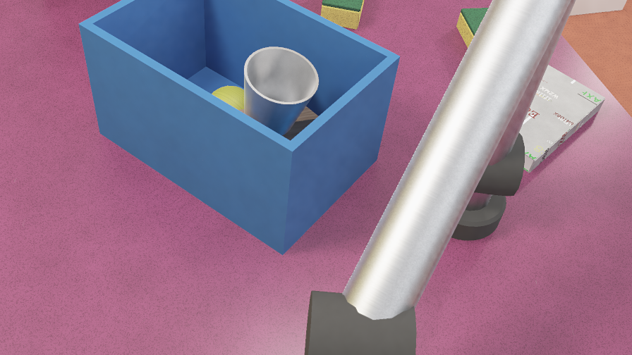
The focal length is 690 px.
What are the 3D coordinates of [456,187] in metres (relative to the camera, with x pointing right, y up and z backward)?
(0.109, -0.008, -0.543)

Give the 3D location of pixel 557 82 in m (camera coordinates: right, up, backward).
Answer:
(0.353, 0.140, -1.016)

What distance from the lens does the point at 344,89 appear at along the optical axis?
854mm

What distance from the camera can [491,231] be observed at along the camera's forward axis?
2.730 ft

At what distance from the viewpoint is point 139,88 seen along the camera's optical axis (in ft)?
2.532

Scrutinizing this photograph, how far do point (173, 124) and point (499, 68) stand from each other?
1.240 feet

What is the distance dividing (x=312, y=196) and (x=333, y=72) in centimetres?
16.8

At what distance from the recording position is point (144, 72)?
0.746 metres

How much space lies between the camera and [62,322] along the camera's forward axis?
0.711m

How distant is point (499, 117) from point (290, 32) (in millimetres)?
375

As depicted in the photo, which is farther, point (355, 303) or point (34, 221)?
point (34, 221)

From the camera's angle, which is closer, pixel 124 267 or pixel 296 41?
pixel 124 267

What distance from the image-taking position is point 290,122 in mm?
781

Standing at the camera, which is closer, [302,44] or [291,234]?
[291,234]

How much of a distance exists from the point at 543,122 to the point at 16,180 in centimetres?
68.5

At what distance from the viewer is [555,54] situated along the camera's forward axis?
3.616ft

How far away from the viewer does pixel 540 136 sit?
93.3 cm
